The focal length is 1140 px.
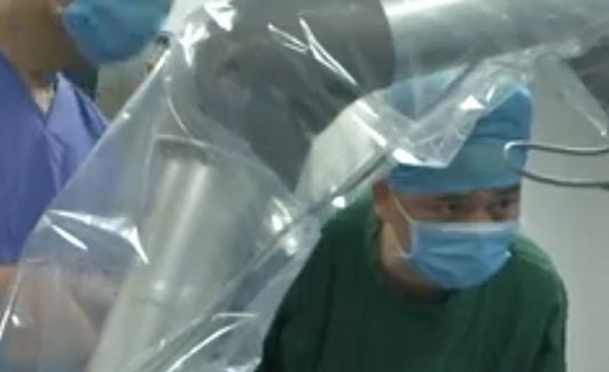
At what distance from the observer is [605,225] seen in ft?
9.73

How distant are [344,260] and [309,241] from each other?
609mm

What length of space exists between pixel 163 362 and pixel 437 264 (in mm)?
617

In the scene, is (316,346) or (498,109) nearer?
(498,109)

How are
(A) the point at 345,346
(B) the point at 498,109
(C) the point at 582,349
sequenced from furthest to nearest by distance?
(C) the point at 582,349, (A) the point at 345,346, (B) the point at 498,109

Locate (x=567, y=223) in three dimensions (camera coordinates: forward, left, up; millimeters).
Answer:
(2921, -682, -95)

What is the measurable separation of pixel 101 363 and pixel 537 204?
2.40 m

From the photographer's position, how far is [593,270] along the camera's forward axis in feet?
9.66

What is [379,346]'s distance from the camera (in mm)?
1255

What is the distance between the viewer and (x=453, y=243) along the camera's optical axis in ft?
3.78

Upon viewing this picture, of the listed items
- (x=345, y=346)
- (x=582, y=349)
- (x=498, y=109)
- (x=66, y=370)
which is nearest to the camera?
(x=66, y=370)

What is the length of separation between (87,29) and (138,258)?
44 cm

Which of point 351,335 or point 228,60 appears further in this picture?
point 351,335

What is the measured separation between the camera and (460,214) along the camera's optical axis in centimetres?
118

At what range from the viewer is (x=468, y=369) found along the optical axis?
128 cm

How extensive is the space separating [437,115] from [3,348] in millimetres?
280

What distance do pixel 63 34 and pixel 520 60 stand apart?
19.9 inches

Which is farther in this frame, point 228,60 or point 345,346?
point 345,346

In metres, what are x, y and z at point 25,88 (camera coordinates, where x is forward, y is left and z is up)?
(1.05, 0.24, 0.08)

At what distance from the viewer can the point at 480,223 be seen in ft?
3.80

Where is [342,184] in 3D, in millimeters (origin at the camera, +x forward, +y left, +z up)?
(680, -23, 1)

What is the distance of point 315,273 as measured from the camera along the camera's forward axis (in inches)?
50.3

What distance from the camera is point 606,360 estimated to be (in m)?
2.95
